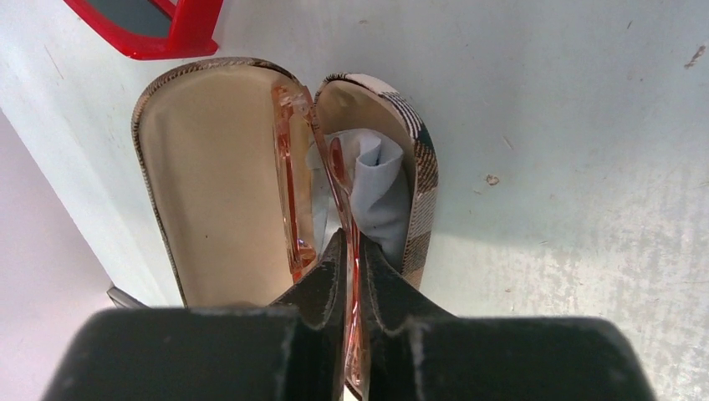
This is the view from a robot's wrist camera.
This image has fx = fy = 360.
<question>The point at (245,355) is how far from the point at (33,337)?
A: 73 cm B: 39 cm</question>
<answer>A</answer>
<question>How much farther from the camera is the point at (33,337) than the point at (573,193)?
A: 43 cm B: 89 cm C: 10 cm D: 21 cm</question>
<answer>A</answer>
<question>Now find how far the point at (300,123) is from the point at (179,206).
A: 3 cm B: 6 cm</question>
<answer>B</answer>
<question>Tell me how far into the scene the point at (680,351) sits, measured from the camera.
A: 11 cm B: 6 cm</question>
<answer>A</answer>
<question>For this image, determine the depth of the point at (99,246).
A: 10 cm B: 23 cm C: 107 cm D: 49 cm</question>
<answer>D</answer>
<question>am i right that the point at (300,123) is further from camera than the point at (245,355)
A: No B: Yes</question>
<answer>B</answer>
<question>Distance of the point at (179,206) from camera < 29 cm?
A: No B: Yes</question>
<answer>B</answer>
